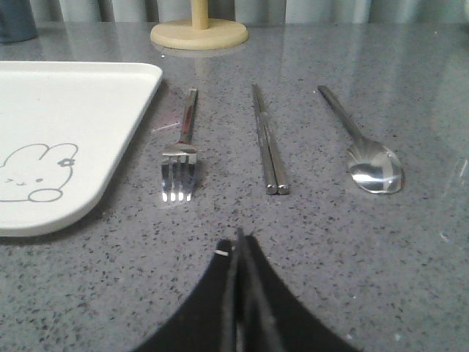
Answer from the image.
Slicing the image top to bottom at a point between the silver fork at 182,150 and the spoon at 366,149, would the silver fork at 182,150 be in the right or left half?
Left.
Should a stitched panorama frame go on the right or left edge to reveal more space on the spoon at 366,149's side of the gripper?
Right.
